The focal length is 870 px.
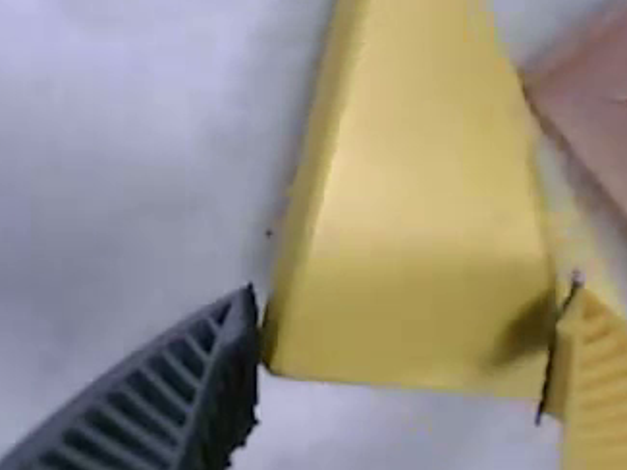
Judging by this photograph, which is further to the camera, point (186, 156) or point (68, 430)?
point (186, 156)

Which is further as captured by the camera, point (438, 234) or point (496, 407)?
point (496, 407)

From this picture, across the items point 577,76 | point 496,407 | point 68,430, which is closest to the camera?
point 68,430

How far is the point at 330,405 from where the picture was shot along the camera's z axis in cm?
15.0

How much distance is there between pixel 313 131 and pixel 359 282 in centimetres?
2.1

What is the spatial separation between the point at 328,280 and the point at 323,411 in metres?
0.043

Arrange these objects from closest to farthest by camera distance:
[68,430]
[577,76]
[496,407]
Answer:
1. [68,430]
2. [577,76]
3. [496,407]

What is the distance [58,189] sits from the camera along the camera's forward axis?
0.428 ft

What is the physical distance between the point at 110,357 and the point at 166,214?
29 millimetres

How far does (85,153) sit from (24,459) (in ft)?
0.164

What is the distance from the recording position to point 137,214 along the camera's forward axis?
0.133 m

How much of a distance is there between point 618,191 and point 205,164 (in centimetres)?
6.0

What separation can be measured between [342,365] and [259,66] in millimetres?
43

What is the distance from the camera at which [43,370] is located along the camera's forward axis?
0.481ft

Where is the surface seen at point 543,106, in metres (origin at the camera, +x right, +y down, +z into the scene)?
(0.032, -0.018, 0.120)

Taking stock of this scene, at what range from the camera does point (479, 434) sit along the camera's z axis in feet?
0.499

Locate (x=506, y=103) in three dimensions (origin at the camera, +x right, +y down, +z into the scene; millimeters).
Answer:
(25, -17, 113)

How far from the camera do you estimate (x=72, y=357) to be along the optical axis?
14.5 centimetres

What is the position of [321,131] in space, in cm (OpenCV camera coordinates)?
(0.1, -1.3, 11.2)

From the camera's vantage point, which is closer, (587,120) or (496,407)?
(587,120)

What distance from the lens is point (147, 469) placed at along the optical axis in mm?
93

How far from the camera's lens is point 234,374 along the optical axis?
11.2cm

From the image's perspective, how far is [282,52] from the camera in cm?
12.0
